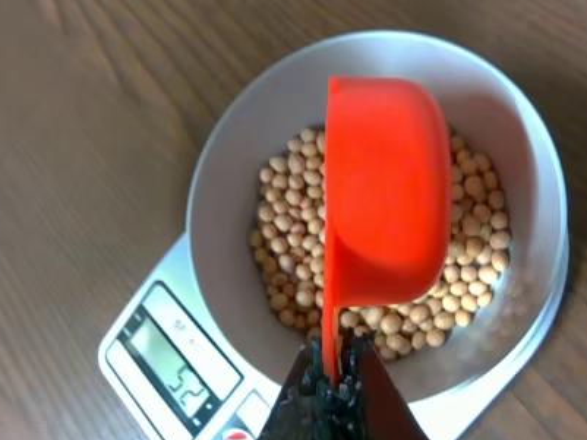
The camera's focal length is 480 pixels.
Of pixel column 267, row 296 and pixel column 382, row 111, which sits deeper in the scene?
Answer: It's pixel column 267, row 296.
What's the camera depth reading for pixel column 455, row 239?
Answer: I'd say 170mm.
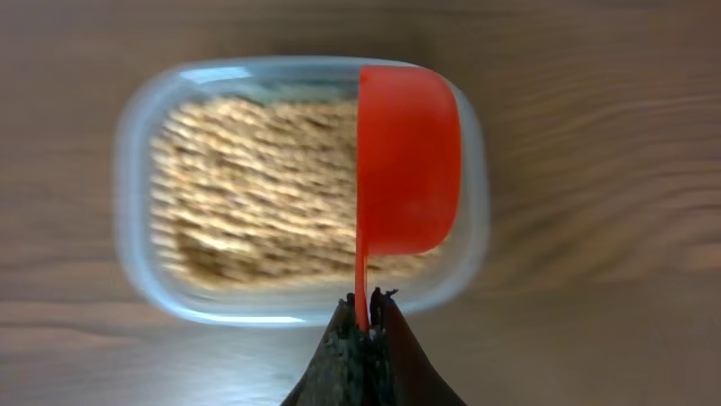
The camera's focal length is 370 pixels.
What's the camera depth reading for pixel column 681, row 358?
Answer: I'd say 252mm.
